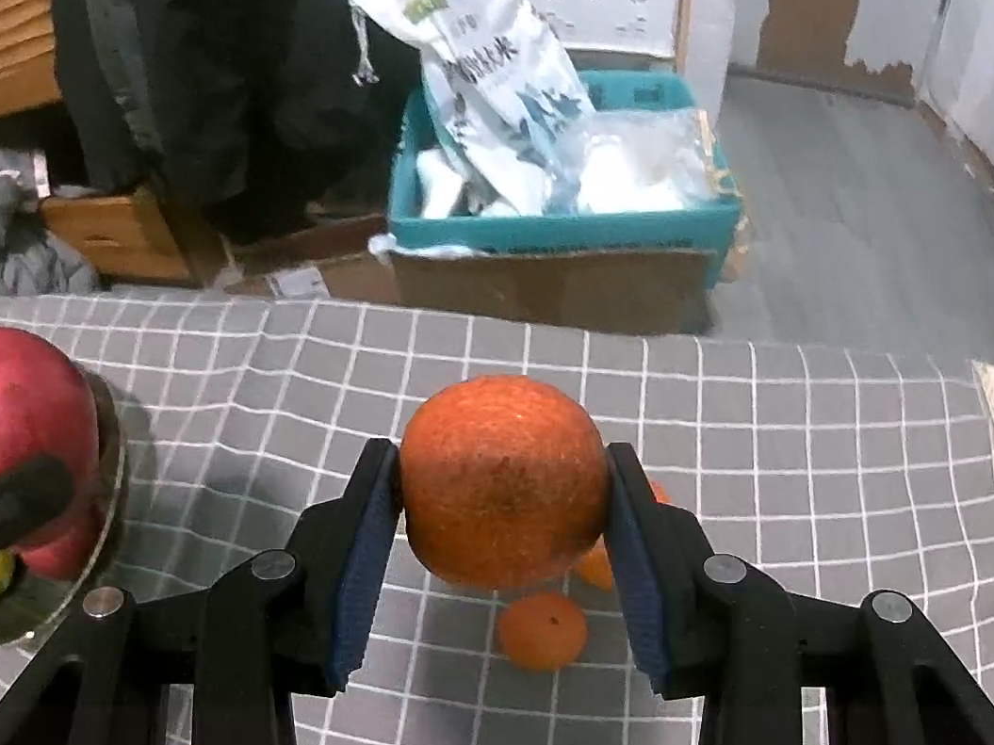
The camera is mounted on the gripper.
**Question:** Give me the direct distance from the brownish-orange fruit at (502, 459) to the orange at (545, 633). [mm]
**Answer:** 219

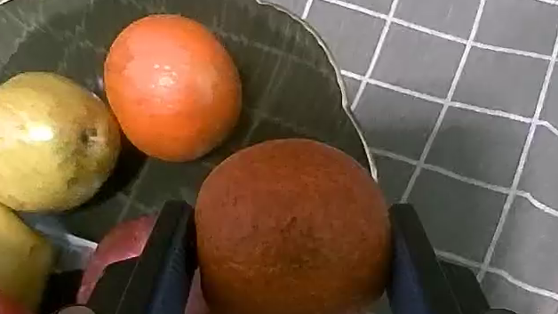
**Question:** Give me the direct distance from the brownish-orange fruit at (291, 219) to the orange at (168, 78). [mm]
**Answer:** 128

